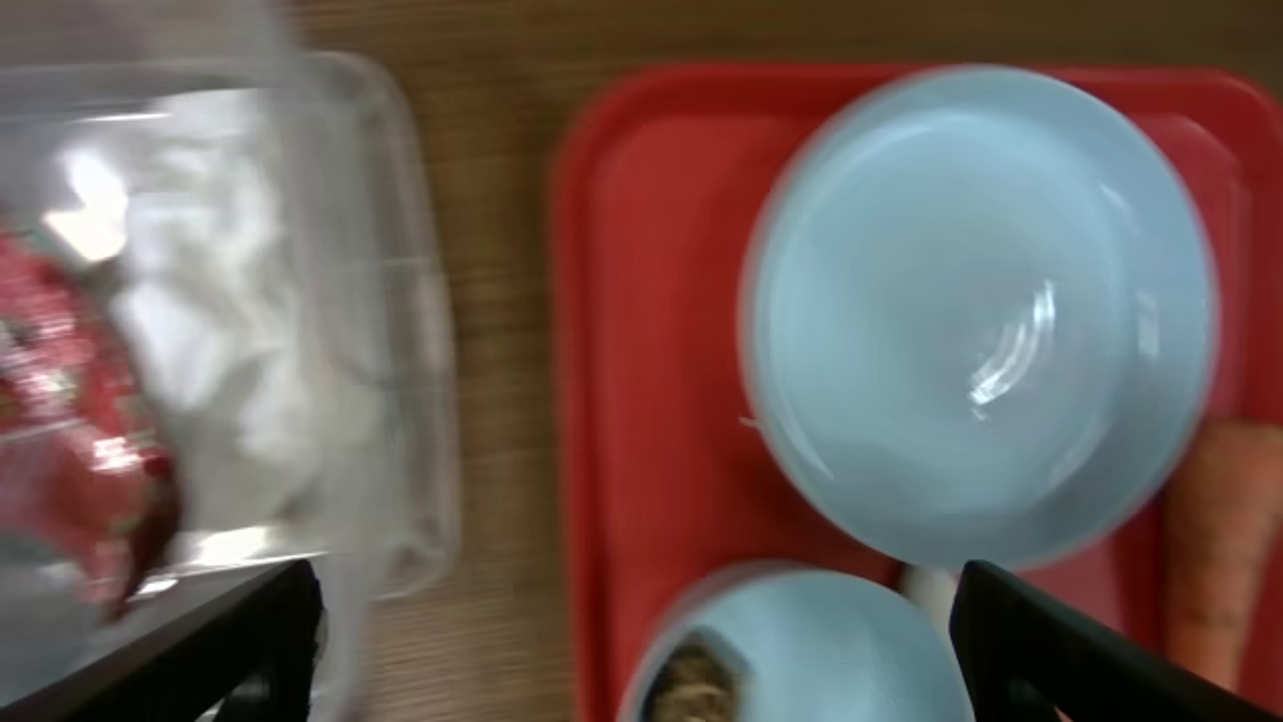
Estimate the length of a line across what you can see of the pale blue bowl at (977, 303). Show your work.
Real size ≈ 18.6 cm
Edges: (742, 303), (1214, 331)
Apparent size = √((1214 - 742)² + (331 - 303)²) = 473 px
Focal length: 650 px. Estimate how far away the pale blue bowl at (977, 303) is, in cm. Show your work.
Depth = focal length × real size / apparent size = 650 × 18.6 / 473 = 25.6 cm
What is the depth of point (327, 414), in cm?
22.1
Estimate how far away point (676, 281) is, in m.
0.25
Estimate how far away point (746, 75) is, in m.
0.23
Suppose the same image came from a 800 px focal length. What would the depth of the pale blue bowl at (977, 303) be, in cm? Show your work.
Depth = focal length × real size / apparent size = 800 × 18.6 / 473 = 31.5 cm
